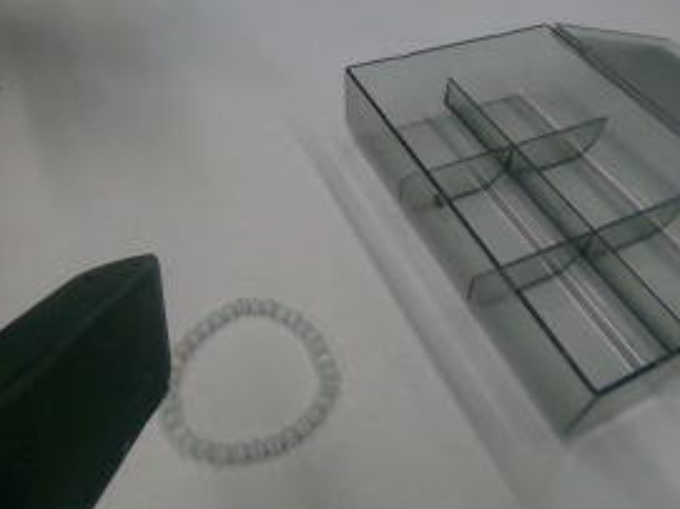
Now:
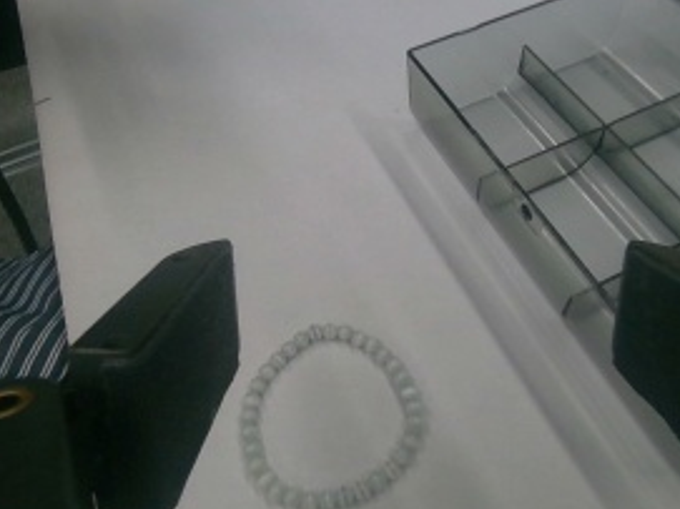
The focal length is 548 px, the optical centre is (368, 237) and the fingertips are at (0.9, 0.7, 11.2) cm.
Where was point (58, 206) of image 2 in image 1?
out of view
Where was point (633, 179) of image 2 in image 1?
[538, 195]
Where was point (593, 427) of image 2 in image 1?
[489, 396]
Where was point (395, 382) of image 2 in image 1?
[312, 351]
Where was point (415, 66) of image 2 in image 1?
[352, 82]
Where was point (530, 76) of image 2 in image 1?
[455, 106]
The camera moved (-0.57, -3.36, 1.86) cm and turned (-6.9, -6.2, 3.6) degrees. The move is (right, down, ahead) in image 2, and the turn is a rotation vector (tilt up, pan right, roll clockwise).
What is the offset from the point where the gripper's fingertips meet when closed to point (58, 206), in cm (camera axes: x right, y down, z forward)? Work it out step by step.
Same point in image 1: out of view, so can't triangulate
Depth by eye ≈ 25.4 cm
Right of the camera = (x − centre x) × depth / focal length = (58 − 368) × 25.4 / 548 = -14.4 cm
Down from the camera = (y − centre y) × depth / focal length = (206 − 237) × 25.4 / 548 = -1.4 cm
Offset = (right, down, depth) − fingertips = (-14.4, -1.4, 25.4) − (0.9, 0.7, 11.2) = (-15.3, -2.1, 14.2) cm
Between the fingers? no
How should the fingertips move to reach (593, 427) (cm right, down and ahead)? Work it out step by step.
Same point in image 1: (489, 396)
Lens distortion: small
Without the rotation = (489, 396) rotated by (6.9, 6.2, -3.6) degrees = (557, 321)
Shift in y = 321 − 427 = -106 px
Pixels from centre = 321 − 237 = 84 px
Depth = (focal length × move down − pixels from centre × move ahead) / shift = (548 × (-3.36) − 84 × 1.86) / (-106) = (-1841.28 − 156.24) / (-106) = -1997.52 / (-106) = 18.8 cm
Right of the camera = (x − centre x) × depth / focal length = (593 − 368) × 18.8 / 548 = 7.7 cm
Down from the camera = (y − centre y) × depth / focal length = (427 − 237) × 18.8 / 548 = 6.5 cm
Offset = (right, down, depth) − fingertips = (7.7, 6.5, 18.8) − (0.9, 0.7, 11.2) = (6.8, 5.8, 7.6) cm
Between the fingers? no
